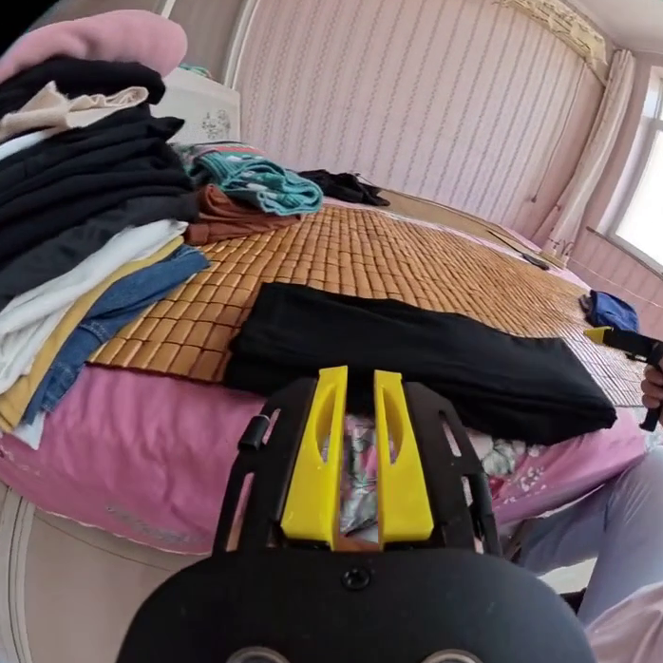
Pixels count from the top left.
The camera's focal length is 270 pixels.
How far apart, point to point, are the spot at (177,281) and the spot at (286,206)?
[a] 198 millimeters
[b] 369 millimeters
[b]
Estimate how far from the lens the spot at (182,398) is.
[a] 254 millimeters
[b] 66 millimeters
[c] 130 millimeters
[a]
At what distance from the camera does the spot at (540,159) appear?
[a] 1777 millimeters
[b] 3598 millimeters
[a]
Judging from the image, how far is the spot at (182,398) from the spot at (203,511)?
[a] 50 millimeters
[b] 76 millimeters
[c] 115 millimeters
[c]
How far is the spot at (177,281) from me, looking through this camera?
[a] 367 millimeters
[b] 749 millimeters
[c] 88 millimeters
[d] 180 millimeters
[a]
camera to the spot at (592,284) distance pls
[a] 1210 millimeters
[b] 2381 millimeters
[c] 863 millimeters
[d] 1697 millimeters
[d]
